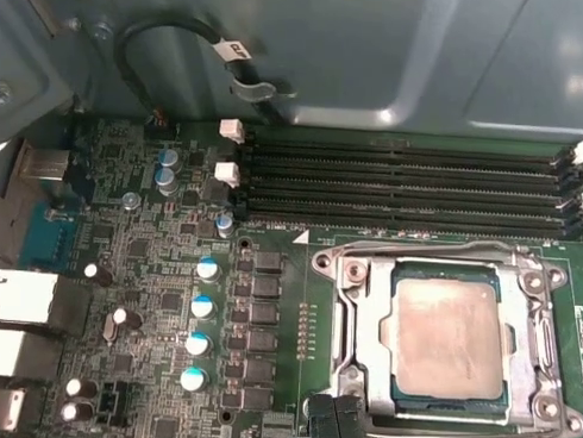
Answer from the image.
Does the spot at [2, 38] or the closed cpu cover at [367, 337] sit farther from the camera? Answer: the closed cpu cover at [367, 337]
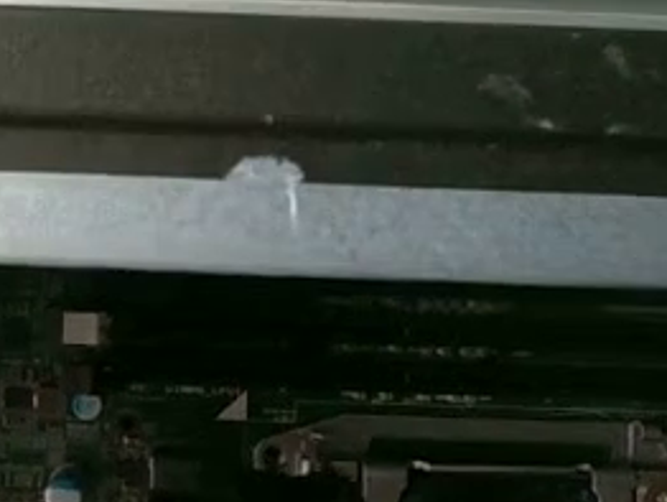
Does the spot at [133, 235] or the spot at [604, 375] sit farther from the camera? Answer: the spot at [604, 375]
